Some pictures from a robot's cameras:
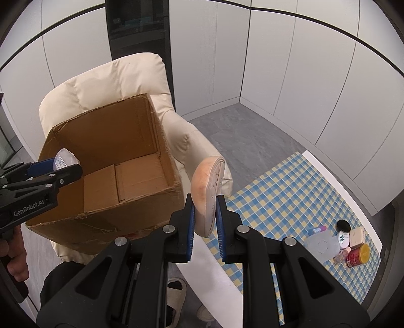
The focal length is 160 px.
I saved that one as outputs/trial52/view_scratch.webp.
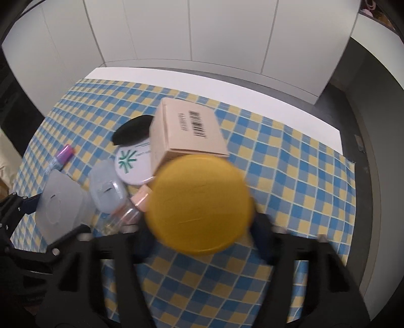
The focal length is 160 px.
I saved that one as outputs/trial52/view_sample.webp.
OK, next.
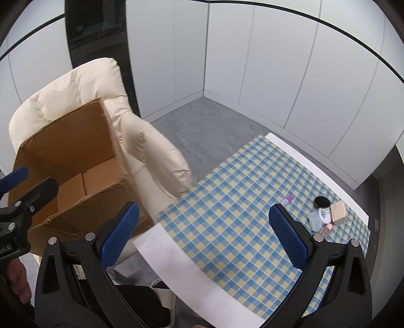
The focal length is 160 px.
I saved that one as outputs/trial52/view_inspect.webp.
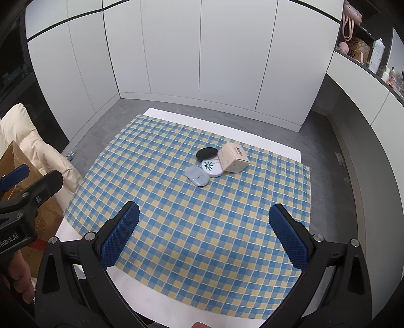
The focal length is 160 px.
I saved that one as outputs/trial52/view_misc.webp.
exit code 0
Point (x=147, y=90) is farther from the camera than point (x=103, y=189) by 38 inches.
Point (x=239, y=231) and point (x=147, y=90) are 55 inches apart.
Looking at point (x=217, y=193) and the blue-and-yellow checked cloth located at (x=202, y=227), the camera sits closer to the blue-and-yellow checked cloth located at (x=202, y=227).
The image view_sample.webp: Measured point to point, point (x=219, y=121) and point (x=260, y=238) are 5 inches apart.
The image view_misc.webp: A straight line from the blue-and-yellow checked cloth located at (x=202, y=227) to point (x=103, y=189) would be 10 inches long.
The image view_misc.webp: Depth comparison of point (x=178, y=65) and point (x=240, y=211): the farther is point (x=178, y=65).
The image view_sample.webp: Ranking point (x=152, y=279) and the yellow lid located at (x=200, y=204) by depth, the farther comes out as point (x=152, y=279).
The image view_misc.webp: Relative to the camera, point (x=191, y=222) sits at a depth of 12 inches.
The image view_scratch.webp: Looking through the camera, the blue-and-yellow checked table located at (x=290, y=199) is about 14 inches away.
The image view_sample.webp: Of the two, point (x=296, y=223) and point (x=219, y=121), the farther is point (x=219, y=121).
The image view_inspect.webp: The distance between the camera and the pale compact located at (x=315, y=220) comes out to 12 inches.
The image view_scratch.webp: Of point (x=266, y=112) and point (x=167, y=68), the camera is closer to point (x=167, y=68).
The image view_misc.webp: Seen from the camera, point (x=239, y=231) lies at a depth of 11 inches.
